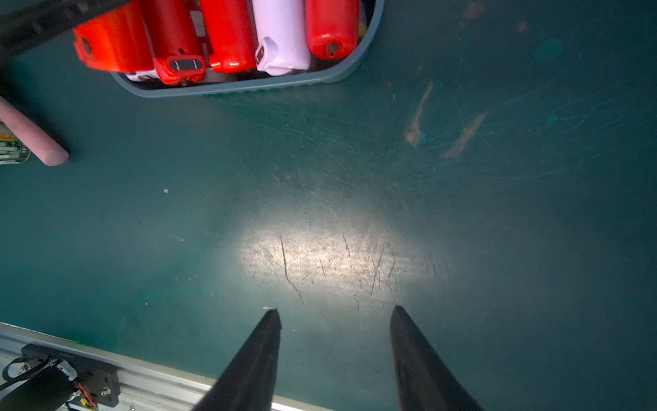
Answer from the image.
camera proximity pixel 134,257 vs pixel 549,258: Pixel 549,258.
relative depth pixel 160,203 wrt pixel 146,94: 10.1 cm.
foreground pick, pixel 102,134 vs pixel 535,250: Pixel 535,250.
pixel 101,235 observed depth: 33.2 cm.
